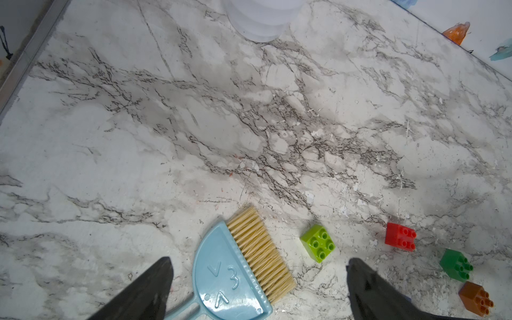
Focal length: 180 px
(1) left/right distance from the fingertips to the green brick located at (456, 264)
(Unit: centimeters)
Solution: 32.0cm right
(2) I need the approach-axis distance from the fingertips to the hand brush located at (230, 276). (Unit: centimeters)
Solution: about 7.2cm
(3) Need to align with the hand brush located at (230, 276): what's my horizontal and vertical correction in centimeters?
Solution: 3.4cm left, then 12.2cm down
(4) Going 8cm along the direction the fingers point: short of the green brick located at (456, 264) still? Write 1 for yes and 0 for no.
Solution: 1
